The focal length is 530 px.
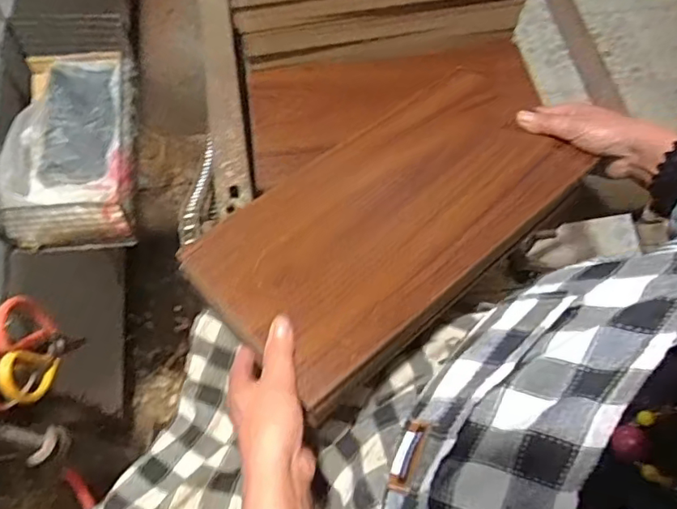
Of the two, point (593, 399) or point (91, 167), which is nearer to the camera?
point (593, 399)

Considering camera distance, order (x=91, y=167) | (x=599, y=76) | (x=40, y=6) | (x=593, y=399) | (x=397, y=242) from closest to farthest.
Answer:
1. (x=593, y=399)
2. (x=397, y=242)
3. (x=91, y=167)
4. (x=599, y=76)
5. (x=40, y=6)

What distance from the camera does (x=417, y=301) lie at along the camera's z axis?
1.484 feet

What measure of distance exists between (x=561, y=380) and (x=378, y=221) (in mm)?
262

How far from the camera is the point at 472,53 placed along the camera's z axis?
76.6cm

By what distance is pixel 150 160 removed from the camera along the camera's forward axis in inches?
57.50

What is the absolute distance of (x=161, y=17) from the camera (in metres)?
1.721

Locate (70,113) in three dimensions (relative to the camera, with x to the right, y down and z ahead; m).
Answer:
(-0.318, -0.167, 0.635)

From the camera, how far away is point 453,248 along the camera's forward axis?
1.596 ft

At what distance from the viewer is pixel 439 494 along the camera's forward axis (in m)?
0.281

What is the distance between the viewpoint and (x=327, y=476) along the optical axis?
0.498m

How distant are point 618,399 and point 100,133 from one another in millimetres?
597

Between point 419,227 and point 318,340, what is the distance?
15.2 cm

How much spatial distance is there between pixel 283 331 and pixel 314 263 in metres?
0.080

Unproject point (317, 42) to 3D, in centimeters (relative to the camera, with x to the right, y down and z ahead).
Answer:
(-3.0, -29.3, 74.0)

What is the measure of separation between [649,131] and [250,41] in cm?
49.3

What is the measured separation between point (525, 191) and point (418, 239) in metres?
0.122

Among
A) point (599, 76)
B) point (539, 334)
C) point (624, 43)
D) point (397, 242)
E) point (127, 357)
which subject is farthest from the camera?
point (624, 43)

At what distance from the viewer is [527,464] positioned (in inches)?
9.94

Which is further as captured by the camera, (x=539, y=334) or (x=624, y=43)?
(x=624, y=43)

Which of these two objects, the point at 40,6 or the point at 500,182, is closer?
the point at 500,182

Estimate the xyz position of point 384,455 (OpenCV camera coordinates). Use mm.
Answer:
(40, 178, 473)

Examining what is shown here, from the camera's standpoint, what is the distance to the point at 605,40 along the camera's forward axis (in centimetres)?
193.5
